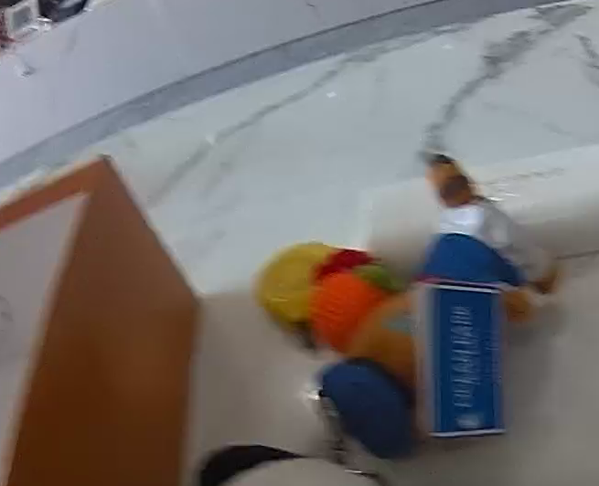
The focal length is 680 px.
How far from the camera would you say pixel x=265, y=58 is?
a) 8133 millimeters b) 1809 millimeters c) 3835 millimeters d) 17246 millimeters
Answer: b) 1809 millimeters
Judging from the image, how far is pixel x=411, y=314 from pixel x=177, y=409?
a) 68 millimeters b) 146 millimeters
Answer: b) 146 millimeters
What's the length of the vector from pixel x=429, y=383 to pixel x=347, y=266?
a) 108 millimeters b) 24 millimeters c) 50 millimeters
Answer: a) 108 millimeters
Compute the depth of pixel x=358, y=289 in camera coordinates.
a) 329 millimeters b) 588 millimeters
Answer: a) 329 millimeters
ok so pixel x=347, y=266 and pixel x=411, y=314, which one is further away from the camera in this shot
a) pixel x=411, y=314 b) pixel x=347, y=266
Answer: b) pixel x=347, y=266
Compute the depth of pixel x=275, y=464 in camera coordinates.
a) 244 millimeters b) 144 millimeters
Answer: a) 244 millimeters
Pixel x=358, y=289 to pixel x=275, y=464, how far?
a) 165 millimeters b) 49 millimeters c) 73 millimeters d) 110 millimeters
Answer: d) 110 millimeters
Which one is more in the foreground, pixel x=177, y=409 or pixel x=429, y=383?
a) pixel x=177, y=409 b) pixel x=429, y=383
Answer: b) pixel x=429, y=383
